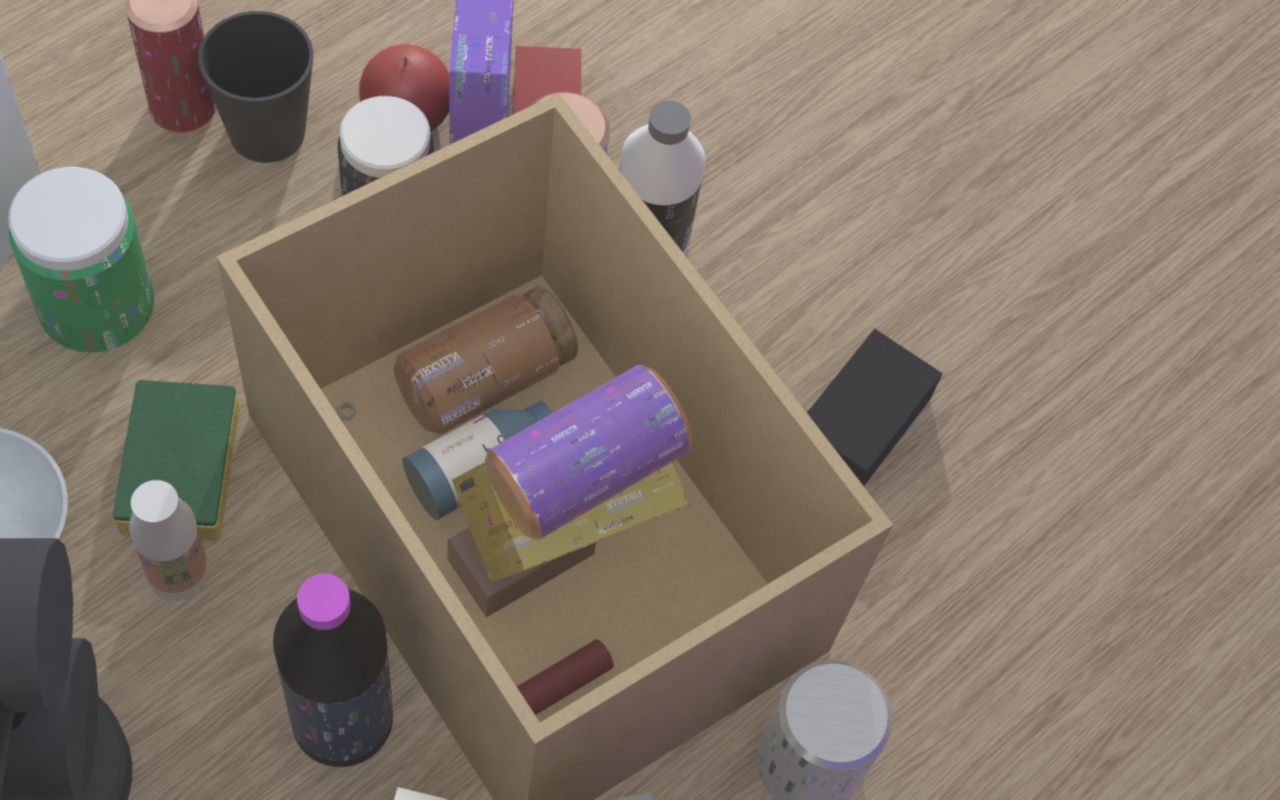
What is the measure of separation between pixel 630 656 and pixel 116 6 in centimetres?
70.5

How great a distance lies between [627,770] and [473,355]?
31.6 cm

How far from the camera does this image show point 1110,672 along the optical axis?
135.5 cm

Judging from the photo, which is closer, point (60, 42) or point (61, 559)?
point (61, 559)

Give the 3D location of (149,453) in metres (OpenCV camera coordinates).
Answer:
(-0.349, 0.038, 1.334)

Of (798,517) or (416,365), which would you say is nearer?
(798,517)

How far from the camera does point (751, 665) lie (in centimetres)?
123.2

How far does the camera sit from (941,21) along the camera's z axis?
1629 mm

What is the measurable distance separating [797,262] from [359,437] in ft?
1.238

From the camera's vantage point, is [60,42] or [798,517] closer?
[798,517]

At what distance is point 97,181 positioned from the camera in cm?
132.4

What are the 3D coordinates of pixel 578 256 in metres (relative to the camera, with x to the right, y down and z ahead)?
(-0.045, -0.105, 1.376)

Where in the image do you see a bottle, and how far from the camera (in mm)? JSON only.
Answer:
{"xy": [666, 169], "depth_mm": 1371}

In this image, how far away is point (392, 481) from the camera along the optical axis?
4.504 ft

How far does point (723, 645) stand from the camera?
44.98 inches

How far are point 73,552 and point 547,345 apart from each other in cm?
36.8

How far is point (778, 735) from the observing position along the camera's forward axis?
1214 millimetres

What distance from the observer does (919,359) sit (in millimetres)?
1414
